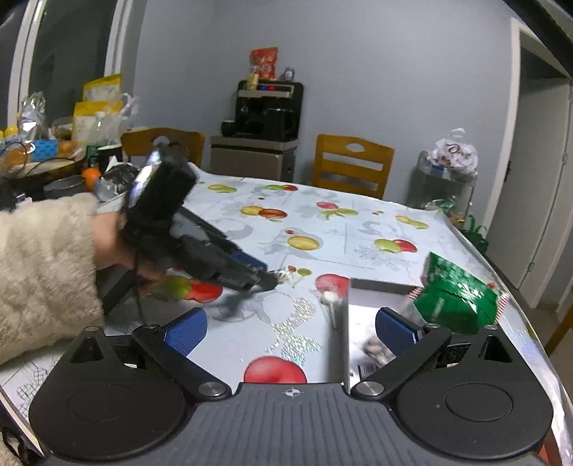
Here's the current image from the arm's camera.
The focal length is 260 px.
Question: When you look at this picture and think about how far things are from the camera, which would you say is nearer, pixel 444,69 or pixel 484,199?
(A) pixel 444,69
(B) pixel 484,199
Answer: (A) pixel 444,69

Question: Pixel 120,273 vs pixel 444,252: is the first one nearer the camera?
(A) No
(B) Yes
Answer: (B) Yes

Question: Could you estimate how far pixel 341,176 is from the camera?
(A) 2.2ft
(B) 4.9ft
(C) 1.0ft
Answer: (B) 4.9ft

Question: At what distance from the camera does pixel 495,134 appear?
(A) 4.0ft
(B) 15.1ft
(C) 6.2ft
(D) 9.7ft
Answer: (A) 4.0ft

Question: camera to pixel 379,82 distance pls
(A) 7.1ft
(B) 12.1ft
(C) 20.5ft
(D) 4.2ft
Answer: (D) 4.2ft

